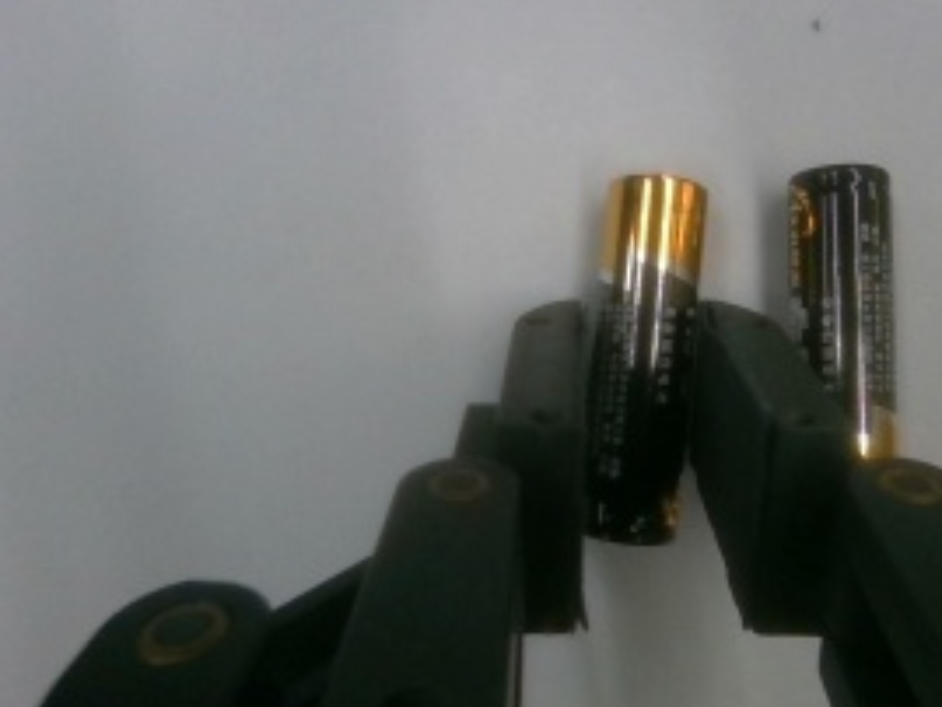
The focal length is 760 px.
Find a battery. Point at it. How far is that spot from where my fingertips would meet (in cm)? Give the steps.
Where the fingertips would meet: at (629, 370), depth ≈ 11.2 cm
Battery: at (646, 299), depth ≈ 8.8 cm
Forward = object depth − fingertip depth = 8.8 − 11.2 = -2.4 cm
Right of the fingertips ≈ 0.0 cm
Down from the fingertips ≈ -1.0 cm
Straight-line distance = √(forward² + right² + down²) = √((-2.4)² + 0.0² + (-1.0)²) = 2.6 cm
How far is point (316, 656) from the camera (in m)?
0.064
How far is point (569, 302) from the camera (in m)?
0.108
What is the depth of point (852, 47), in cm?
11.6
